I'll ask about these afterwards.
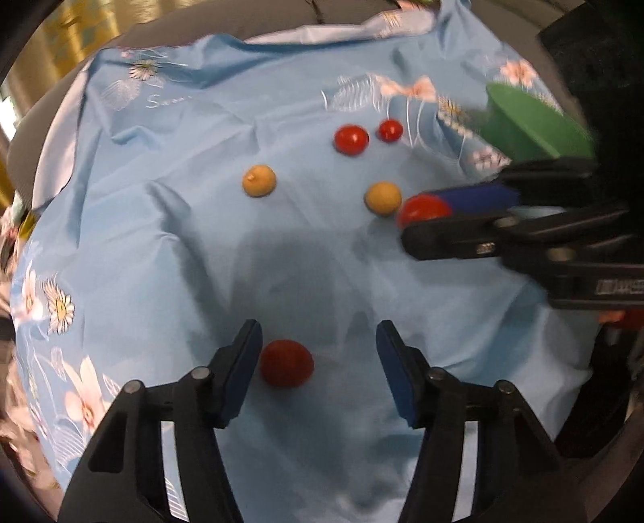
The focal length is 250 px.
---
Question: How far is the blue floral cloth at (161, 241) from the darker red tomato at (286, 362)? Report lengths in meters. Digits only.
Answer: 0.11

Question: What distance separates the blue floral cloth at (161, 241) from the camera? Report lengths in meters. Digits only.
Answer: 0.14

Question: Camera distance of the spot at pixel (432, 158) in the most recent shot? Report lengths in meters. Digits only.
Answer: 0.21

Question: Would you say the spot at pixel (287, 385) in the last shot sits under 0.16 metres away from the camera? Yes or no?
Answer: Yes

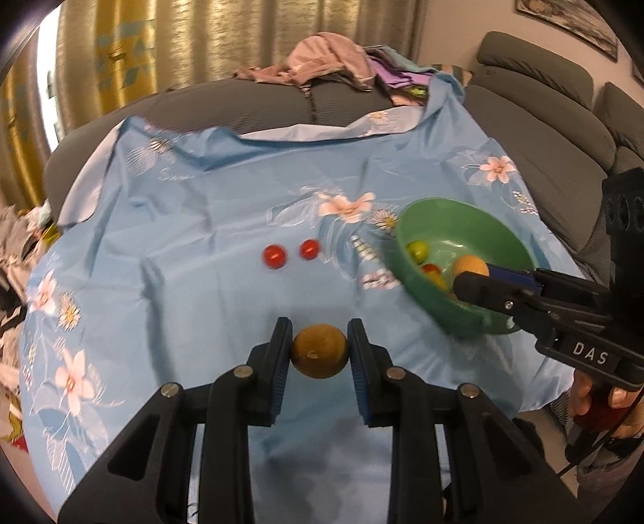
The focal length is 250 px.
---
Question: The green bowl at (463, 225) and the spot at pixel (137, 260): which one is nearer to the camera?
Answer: spot at pixel (137, 260)

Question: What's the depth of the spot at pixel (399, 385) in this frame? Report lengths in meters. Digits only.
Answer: 0.07

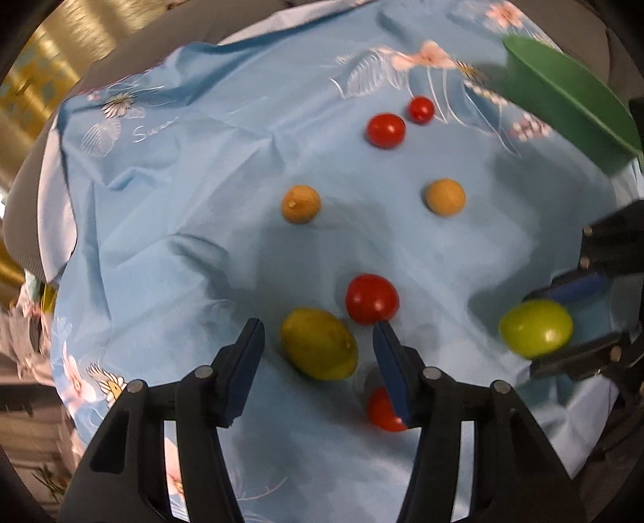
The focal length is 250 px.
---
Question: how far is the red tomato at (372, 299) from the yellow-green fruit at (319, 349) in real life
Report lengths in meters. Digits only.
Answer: 0.04

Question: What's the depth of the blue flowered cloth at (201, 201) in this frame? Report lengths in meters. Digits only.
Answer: 0.16

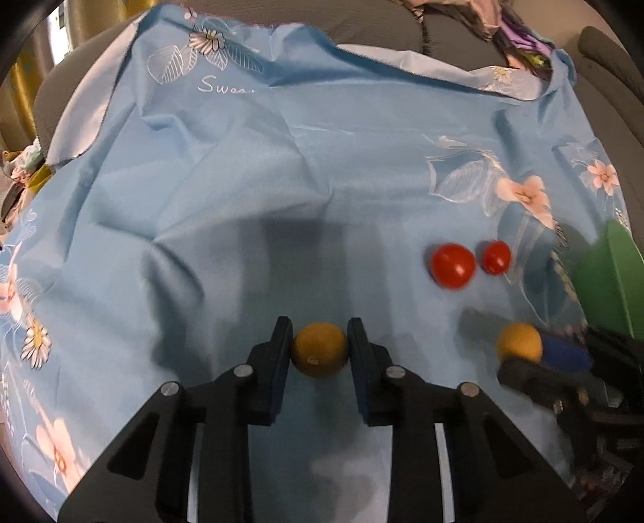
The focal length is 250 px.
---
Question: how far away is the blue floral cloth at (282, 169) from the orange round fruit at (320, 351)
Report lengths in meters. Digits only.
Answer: 0.11

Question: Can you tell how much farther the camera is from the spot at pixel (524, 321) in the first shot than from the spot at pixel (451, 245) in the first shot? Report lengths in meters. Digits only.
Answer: 0.03

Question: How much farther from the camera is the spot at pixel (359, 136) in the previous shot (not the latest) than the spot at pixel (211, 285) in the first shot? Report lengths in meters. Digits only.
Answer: 0.03

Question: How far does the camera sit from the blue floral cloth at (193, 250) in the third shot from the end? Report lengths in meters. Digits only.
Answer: 0.30

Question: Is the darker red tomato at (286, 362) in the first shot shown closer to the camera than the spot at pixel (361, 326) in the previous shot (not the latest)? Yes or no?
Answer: Yes

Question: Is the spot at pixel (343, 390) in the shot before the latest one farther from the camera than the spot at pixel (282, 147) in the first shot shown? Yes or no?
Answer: No

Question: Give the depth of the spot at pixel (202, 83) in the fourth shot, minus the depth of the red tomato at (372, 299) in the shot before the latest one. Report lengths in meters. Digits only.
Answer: 0.12

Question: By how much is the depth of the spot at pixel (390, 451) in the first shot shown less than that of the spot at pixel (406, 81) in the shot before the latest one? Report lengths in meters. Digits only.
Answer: 0.09

